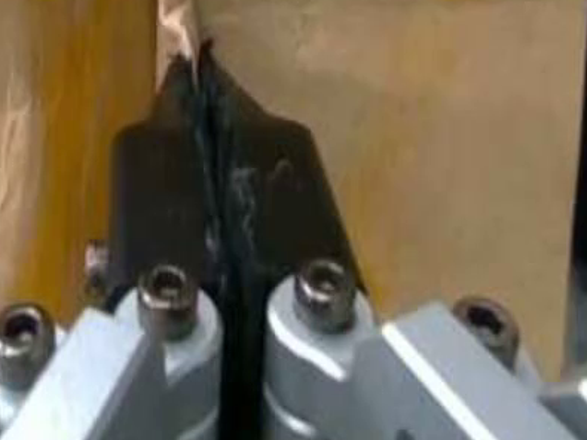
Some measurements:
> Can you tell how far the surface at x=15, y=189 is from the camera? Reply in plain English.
About 13.8 cm.
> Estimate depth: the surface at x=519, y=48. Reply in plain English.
Its depth is about 17.6 cm.
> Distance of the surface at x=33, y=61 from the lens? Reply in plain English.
About 13.9 cm from the camera.
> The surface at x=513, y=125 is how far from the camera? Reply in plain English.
The depth is 17.7 cm.
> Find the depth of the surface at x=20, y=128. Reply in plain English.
13.8 cm.
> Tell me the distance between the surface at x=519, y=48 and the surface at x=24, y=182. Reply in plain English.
I'd say 11.2 cm.
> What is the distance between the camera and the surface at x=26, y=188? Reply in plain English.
It's about 13.9 cm away.
